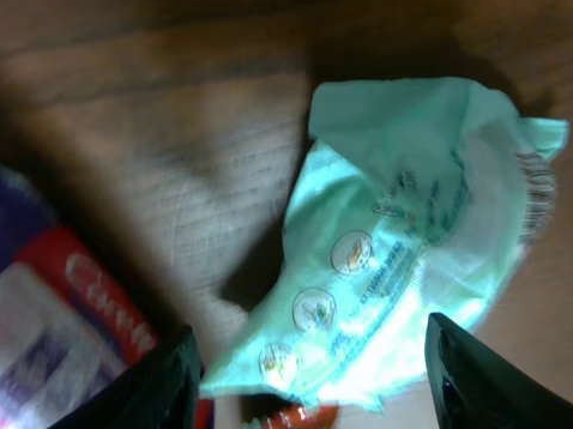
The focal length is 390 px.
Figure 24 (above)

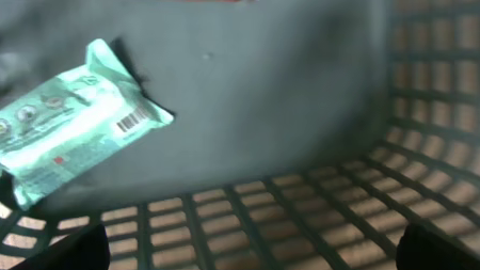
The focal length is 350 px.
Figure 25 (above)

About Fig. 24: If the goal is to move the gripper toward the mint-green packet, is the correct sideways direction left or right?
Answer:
right
